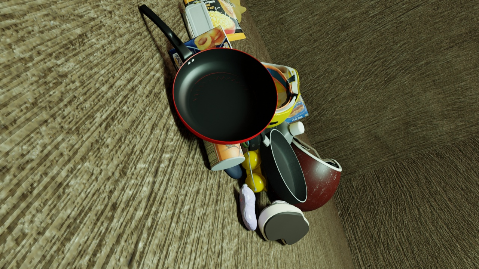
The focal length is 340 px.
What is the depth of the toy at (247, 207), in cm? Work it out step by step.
Endpoints: (246, 184), (249, 230)
Real size ≈ 10.7 cm
Apparent size = √((249 - 246)² + (230 - 184)²) = 46 px
Depth = focal length · real size / apparent size = 340 · 10.7 / 46 = 79.1 cm
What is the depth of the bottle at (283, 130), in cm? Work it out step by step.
Endpoints: (250, 149), (304, 126)
Real size ≈ 17.9 cm
Apparent size = √((304 - 250)² + (149 - 126)²) = 59 px
Depth = focal length · real size / apparent size = 340 · 17.9 / 59 = 103.2 cm
